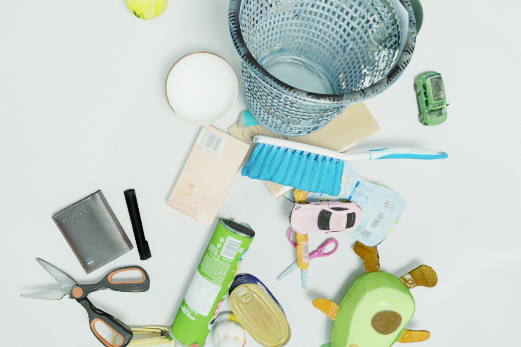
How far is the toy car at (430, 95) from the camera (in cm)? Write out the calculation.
Opposite edges: (426, 71), (434, 125)
Physical size ~ 9.1 cm
Size in the image = sqrt((434 - 426)**2 + (125 - 71)**2) = 55 px
Focal length ~ 450 px
Depth = focal length * physical size / size in the image = 450 * 9.1 / 55 = 74.5 cm
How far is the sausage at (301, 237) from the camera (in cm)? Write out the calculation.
Opposite edges: (299, 189), (303, 269)
Physical size ~ 13.8 cm
Size in the image = sqrt((303 - 299)**2 + (269 - 189)**2) = 80 px
Depth = focal length * physical size / size in the image = 450 * 13.8 / 80 = 77.6 cm
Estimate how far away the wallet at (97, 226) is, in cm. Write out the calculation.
Opposite edges: (75, 202), (109, 262)
Physical size ~ 12.1 cm
Size in the image = sqrt((109 - 75)**2 + (262 - 202)**2) = 69 px
Depth = focal length * physical size / size in the image = 450 * 12.1 / 69 = 78.9 cm
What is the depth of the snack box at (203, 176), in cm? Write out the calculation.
Opposite edges: (228, 134), (186, 215)
Physical size ~ 15.5 cm
Size in the image = sqrt((228 - 186)**2 + (215 - 134)**2) = 91 px
Depth = focal length * physical size / size in the image = 450 * 15.5 / 91 = 76.6 cm
